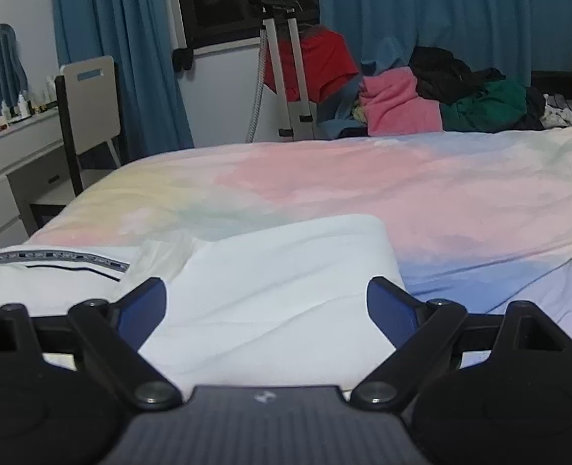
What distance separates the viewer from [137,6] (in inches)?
65.27

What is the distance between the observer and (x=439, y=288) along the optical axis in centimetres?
36.0

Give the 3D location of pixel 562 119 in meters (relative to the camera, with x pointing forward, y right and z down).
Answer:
(1.160, 1.104, -0.415)

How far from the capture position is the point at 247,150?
78.5cm

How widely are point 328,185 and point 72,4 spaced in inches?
83.00

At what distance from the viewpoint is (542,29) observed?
53.28 inches

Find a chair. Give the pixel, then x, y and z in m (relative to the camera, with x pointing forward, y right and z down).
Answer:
(88,121), at (1.394, -0.834, -0.455)

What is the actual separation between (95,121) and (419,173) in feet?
4.589

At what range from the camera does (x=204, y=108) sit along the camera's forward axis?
79.19 inches

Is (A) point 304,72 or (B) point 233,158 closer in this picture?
(B) point 233,158

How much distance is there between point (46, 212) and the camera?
1.503 metres

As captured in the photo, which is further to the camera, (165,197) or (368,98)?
(368,98)

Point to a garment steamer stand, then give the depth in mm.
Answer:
(296, 70), 1436 mm

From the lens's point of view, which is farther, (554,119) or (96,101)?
(96,101)

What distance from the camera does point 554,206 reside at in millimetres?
432

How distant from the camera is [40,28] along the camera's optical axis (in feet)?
5.373

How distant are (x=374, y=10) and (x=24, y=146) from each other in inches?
66.31

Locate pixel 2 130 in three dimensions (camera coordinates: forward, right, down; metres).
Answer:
(1.169, -1.138, -0.385)

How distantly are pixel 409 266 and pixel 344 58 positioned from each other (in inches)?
48.56
